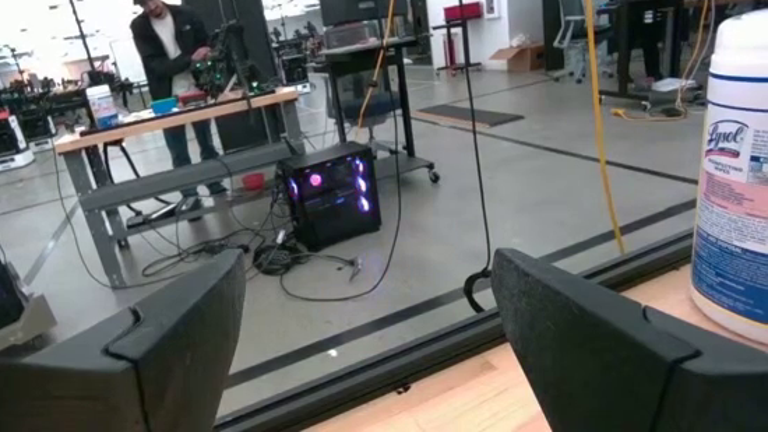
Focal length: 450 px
Input: What advance is still needed to bring the fingertips level with the white canister at (729, 292) (millimeters)?
Output: 41
Input: As viewed from the wrist camera, by how much is the white canister at (729, 292) above or below the gripper's line (millimeters)? Positive means down.
Output: 35
Input: How far left/right must the TCP travel to sit in line with the white canister at (729, 292) (millimeters)? Count right as positive.
Output: 134
